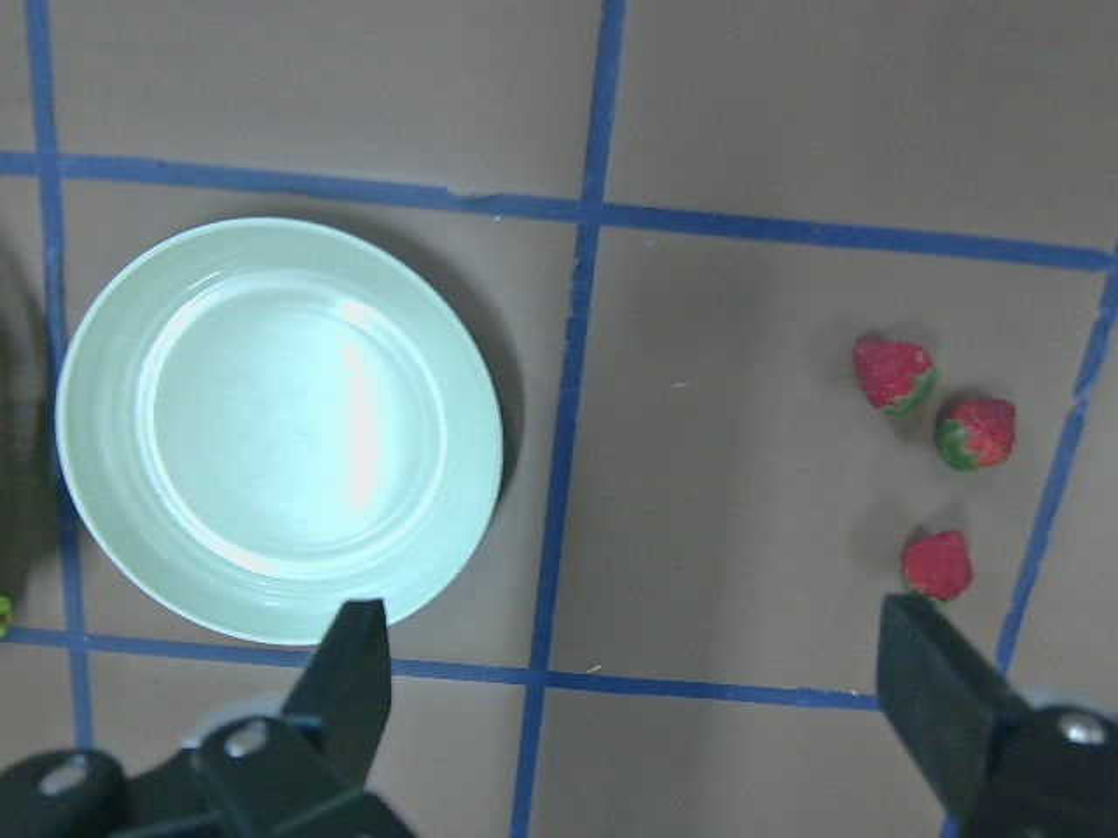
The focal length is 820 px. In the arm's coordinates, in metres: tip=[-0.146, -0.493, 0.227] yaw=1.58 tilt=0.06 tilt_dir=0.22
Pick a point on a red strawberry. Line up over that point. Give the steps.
Red strawberry: pixel (898, 374)
Where the gripper would land: (602, 370)
Error right in the picture ≈ 0.126 m
Error up in the picture ≈ 0.002 m
Picture right, in the arm's axes = (cos(yaw), sin(yaw)) = (cos(1.58), sin(1.58)) = (-0.009, 1.000)
Picture up, in the arm's axes = (-sin(yaw), cos(yaw)) = (-1.000, -0.009)
Move = error right × picture right + error up × picture up = 0.126 × (-0.009, 1.000) + 0.002 × (-1.000, -0.009) = (-0.003, 0.126) m
New position = tip + move = (-0.146, -0.493) + (-0.003, 0.126) = (-0.149, -0.367) m
Distance to move = √((-0.003)² + 0.126²) = 0.126 m
Lined up before the move (within 0.02 m)? 0.126 ≥ 0.02, so no
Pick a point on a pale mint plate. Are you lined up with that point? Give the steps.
Pale mint plate: pixel (276, 418)
Where the gripper would land: (602, 370)
Error right in the picture ≈ -0.150 m
Error up in the picture ≈ -0.019 m
Picture right, in the arm's axes = (cos(yaw), sin(yaw)) = (cos(1.58), sin(1.58)) = (-0.009, 1.000)
Picture up, in the arm's axes = (-sin(yaw), cos(yaw)) = (-1.000, -0.009)
Move = error right × picture right + error up × picture up = -0.150 × (-0.009, 1.000) + (-0.019) × (-1.000, -0.009) = (0.020, -0.150) m
New position = tip + move = (-0.146, -0.493) + (0.020, -0.150) = (-0.126, -0.643) m
Distance to move = √(0.020² + (-0.150)²) = 0.151 m
Lined up (within 0.02 m)? 0.151 ≥ 0.02, so no
